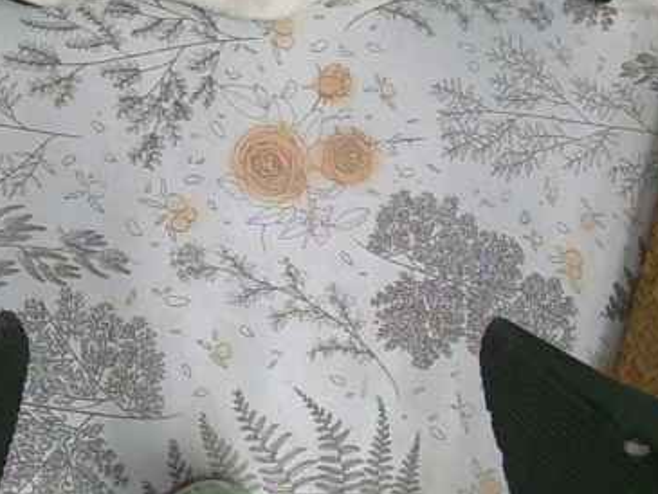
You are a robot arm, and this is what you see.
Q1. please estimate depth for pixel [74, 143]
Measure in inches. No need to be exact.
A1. 13 in or so.

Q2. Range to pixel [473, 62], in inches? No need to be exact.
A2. I'd estimate 17 in.

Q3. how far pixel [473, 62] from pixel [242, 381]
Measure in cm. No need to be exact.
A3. Straight line: 21 cm.

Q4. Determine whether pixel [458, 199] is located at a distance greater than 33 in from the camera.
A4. No.

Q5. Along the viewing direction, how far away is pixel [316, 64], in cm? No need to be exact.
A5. It's roughly 39 cm from the lens.

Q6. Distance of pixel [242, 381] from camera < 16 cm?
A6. No.

